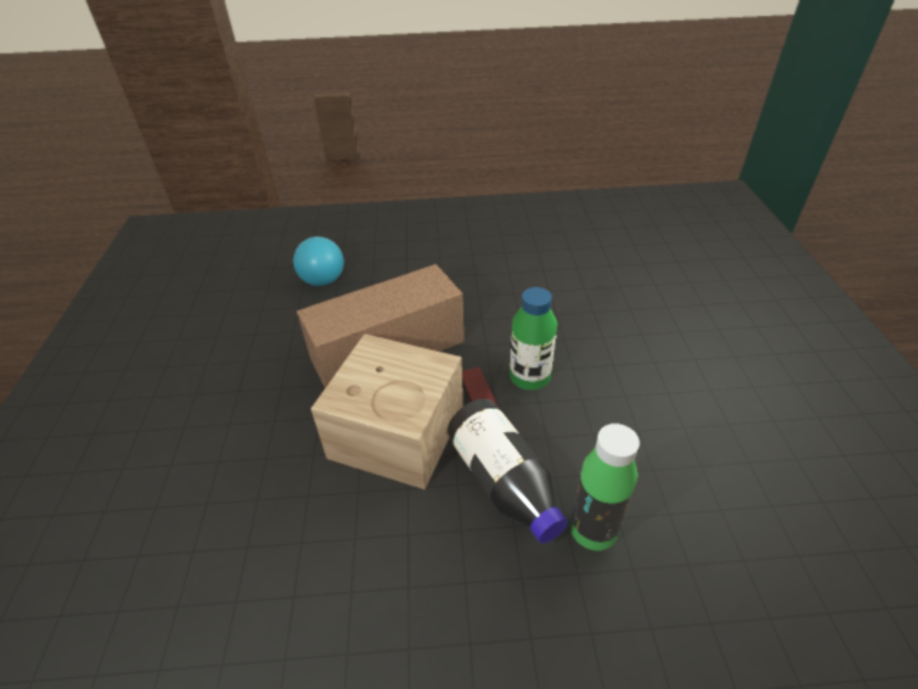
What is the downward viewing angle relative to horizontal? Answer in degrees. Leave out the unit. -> 43
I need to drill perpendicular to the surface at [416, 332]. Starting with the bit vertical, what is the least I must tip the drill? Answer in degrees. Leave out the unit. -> 90
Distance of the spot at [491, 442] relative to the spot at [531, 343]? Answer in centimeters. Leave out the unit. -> 12.5
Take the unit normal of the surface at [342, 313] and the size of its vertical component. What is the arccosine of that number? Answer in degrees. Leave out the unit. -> 0
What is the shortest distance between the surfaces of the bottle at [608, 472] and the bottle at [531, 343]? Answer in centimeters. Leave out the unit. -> 15.3
